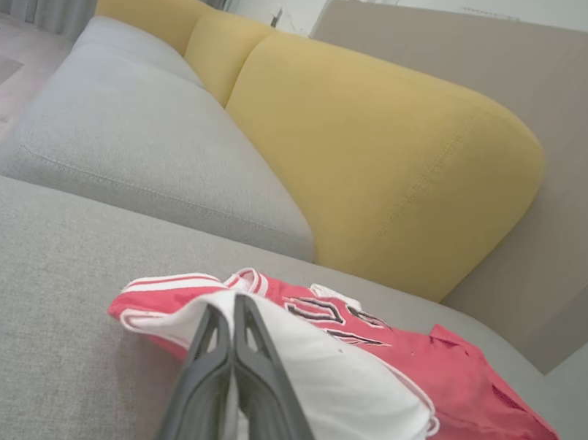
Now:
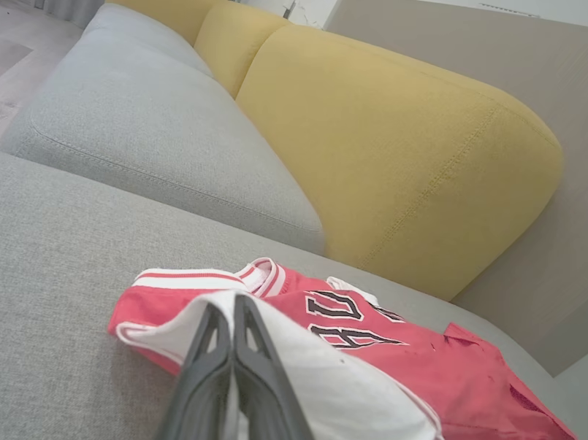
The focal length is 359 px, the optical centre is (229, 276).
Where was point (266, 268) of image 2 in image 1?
[249, 278]
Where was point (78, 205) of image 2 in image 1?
[66, 224]
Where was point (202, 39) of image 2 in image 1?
[192, 50]
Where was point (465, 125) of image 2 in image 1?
[446, 129]
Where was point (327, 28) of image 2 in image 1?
[314, 35]
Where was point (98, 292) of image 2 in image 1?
[85, 309]
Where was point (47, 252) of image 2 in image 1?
[35, 271]
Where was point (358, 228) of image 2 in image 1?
[346, 233]
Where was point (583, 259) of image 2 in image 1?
[568, 256]
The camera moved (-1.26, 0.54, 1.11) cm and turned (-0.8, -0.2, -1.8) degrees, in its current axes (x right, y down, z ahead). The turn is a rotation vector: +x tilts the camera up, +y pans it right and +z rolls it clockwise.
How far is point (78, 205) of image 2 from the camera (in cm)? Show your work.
Match in image 1: (66, 224)
Lens distortion: small
Corrected for the turn = (66, 224) rotated by (0.8, 0.2, 1.8) degrees = (69, 214)
Shift in x = 69 - 78 = -9 px, too small to triangulate
Depth ≈ 29.9 cm
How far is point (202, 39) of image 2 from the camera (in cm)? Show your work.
Match in image 1: (192, 50)
Lens distortion: small
Corrected for the turn = (192, 50) rotated by (0.8, 0.2, 1.8) degrees = (200, 42)
Shift in y = 42 - 39 = 3 px, too small to triangulate
Depth ≈ 215.0 cm
